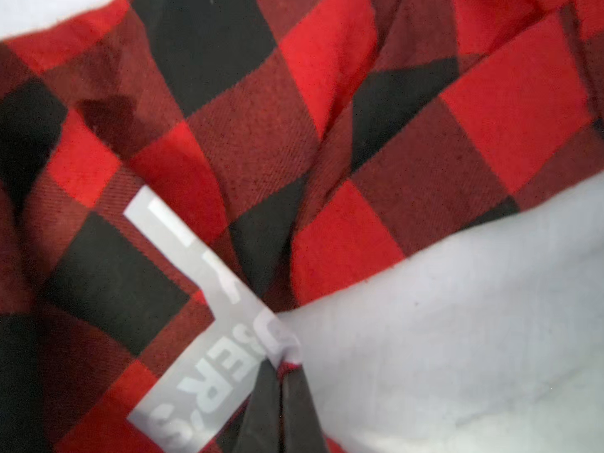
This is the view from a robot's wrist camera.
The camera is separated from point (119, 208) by 7.4 centimetres.
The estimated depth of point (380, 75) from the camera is 8.9 centimetres.
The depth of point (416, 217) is 9.2 centimetres.
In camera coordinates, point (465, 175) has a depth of 9.1 centimetres.
